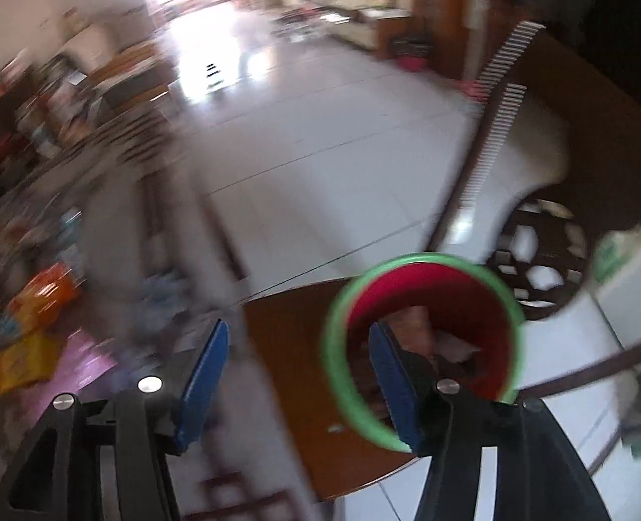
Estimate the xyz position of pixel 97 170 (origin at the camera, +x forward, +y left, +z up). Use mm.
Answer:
(431, 398, 160)

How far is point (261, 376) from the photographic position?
10.76 inches

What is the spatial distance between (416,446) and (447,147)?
1.717m

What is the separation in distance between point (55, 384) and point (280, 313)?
1.558 ft

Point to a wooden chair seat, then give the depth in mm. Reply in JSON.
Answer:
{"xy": [292, 358], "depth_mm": 594}

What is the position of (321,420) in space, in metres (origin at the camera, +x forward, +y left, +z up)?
(0.532, -0.007, -0.304)

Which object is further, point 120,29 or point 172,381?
point 120,29

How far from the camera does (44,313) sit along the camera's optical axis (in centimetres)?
25.0

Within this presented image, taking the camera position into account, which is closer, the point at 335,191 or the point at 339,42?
the point at 335,191

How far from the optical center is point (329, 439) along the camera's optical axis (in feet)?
1.684

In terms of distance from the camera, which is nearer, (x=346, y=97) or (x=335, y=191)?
(x=335, y=191)

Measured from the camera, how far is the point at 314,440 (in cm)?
51.1

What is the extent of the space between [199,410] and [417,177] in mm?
1479

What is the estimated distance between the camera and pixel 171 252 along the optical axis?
327mm

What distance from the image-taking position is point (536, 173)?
4.592ft

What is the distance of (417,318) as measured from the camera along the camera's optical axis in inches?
18.63

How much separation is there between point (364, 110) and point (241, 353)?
70.14 inches

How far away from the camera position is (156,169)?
407mm
